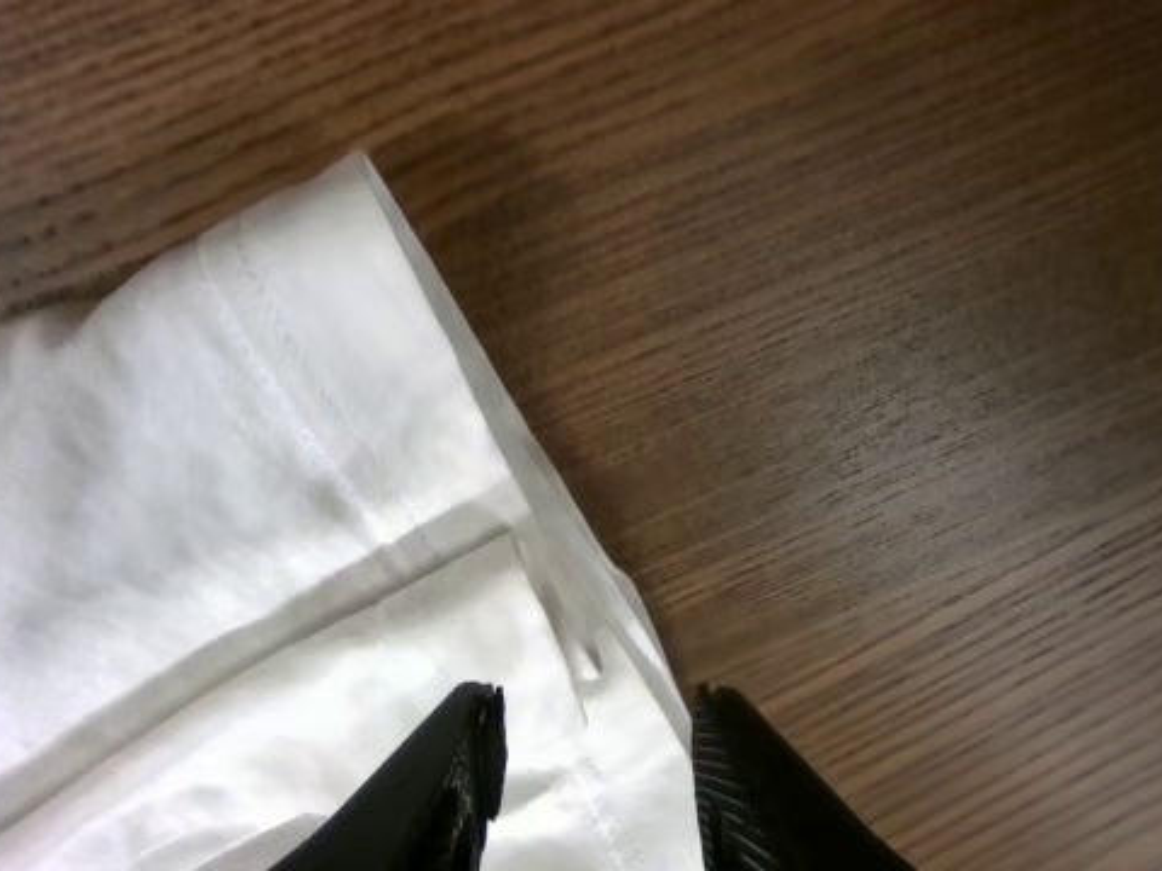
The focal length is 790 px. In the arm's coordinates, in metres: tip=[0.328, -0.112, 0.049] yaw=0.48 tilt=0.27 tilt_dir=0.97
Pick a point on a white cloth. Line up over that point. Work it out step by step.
White cloth: at (209, 531)
Going straight down, the gripper lands at: (527, 535)
Error right in the image ≈ -0.055 m
Error up in the image ≈ 0.004 m
Image right, in the arm's axes = (cos(yaw), sin(yaw)) = (cos(0.48), sin(0.48)) = (0.887, 0.462)
Image up, in the arm's axes = (-sin(yaw), cos(yaw)) = (-0.462, 0.887)
Move = error right × image right + error up × image up = -0.055 × (0.887, 0.462) + 0.004 × (-0.462, 0.887) = (-0.051, -0.022) m
Target = tip + move = (0.328, -0.112) + (-0.051, -0.022) = (0.277, -0.134) m
Length of the move = √((-0.051)² + (-0.022)²) = 0.056 m
Already lined up (within 0.02 m)? 0.056 ≥ 0.02, so no
